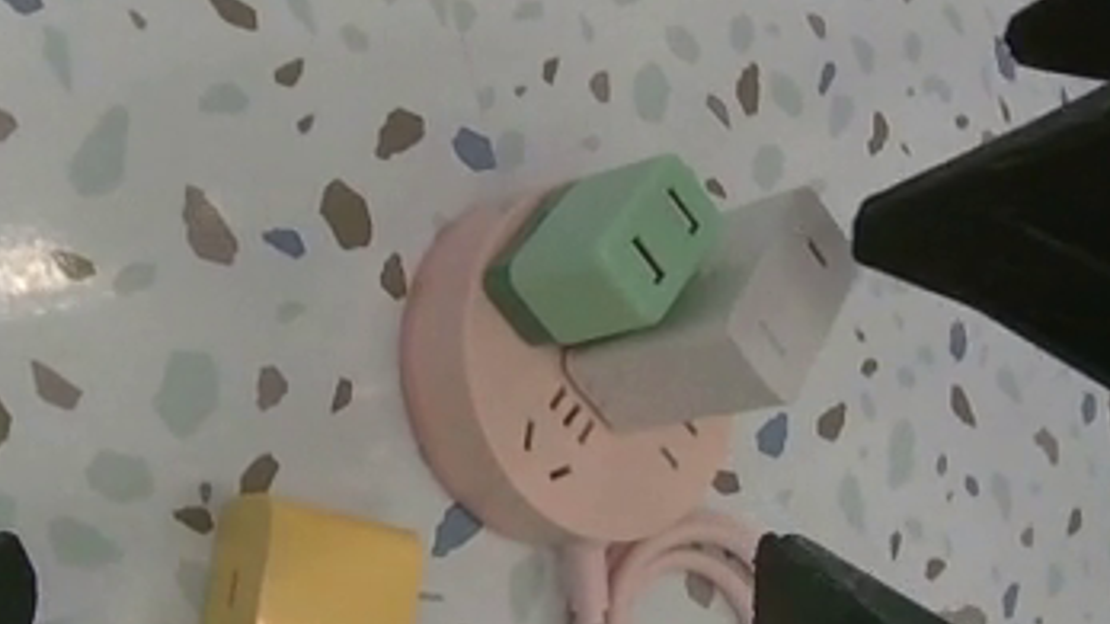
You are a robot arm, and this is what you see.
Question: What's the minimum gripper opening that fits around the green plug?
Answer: 5.7 cm

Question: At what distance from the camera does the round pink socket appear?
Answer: 31.7 cm

